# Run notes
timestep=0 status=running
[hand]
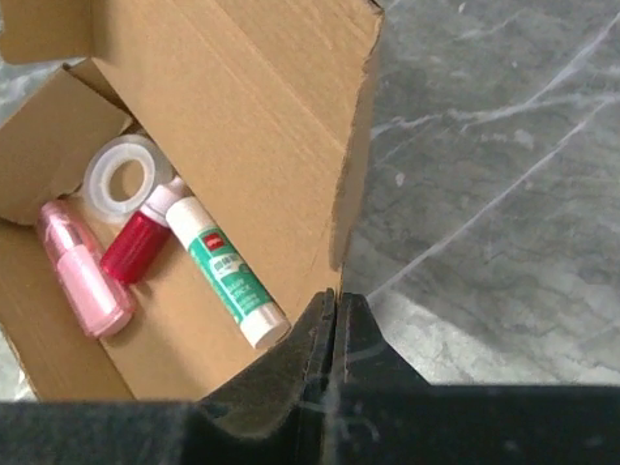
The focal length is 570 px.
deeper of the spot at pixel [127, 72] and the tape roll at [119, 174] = tape roll at [119, 174]
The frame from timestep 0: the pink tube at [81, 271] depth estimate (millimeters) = 291
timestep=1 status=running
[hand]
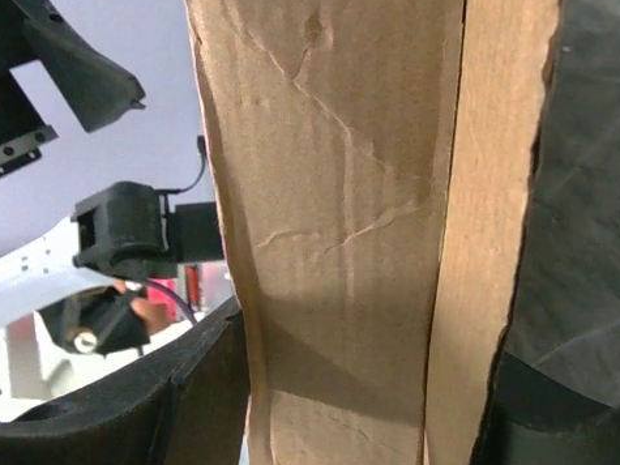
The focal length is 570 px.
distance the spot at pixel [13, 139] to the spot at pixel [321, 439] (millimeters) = 306
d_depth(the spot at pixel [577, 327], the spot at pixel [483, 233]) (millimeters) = 73
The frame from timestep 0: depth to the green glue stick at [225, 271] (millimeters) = 248
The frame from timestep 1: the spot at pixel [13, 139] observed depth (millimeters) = 352
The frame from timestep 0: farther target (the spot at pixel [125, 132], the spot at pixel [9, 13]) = spot at pixel [125, 132]
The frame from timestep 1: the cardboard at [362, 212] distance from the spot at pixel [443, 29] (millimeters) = 33
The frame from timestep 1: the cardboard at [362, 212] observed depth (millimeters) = 99
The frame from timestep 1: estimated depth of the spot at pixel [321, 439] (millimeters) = 124
